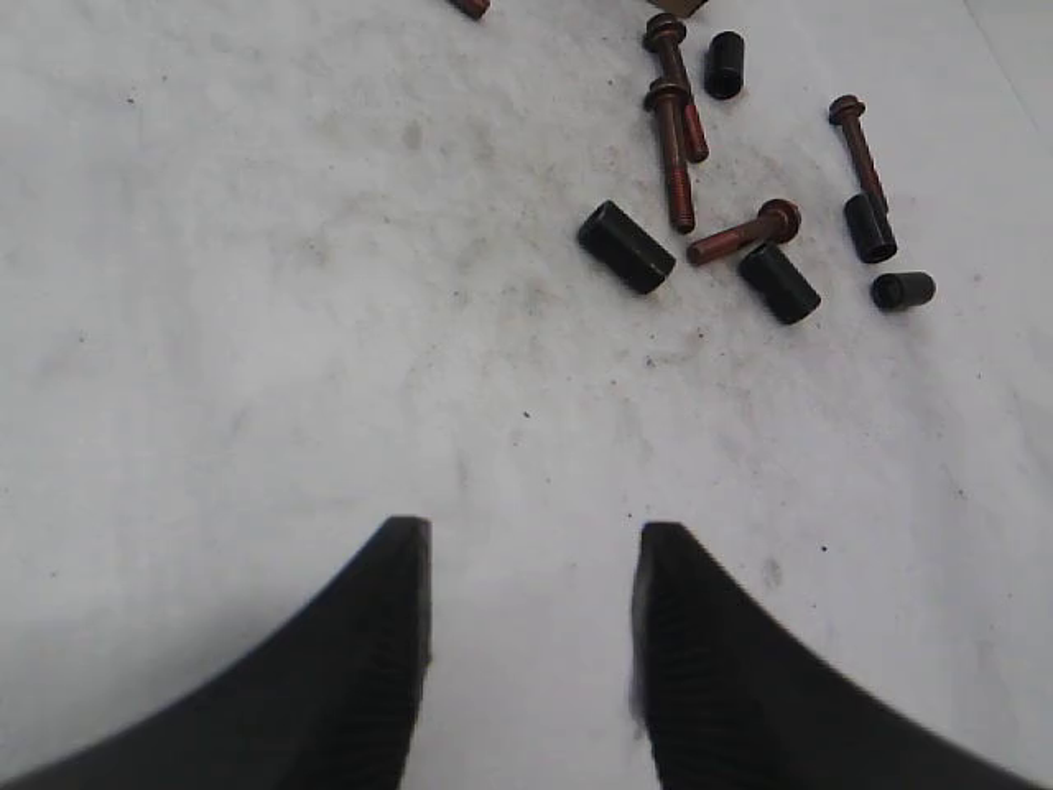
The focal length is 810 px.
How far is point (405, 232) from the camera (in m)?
0.167
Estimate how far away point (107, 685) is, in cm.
12.3
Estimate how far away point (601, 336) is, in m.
0.191
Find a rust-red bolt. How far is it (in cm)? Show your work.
Pixel: (667, 97)
Edges: (666, 79), (673, 225)
Apparent span = √((673 − 666)² + (225 − 79)²) = 146 px
Real span ≈ 3.9 cm
Depth = focal length × real span ÷ apparent span = 810 × 3.9 ÷ 146 = 21.6 cm
